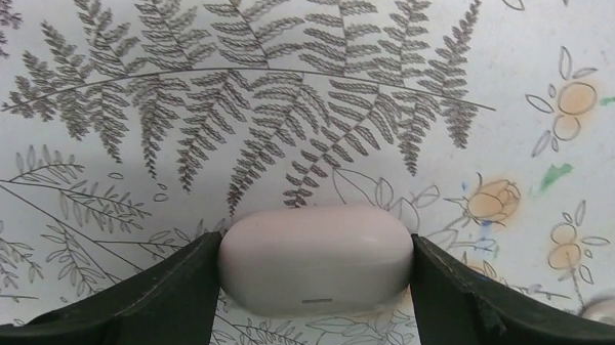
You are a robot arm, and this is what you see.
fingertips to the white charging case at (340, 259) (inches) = 1
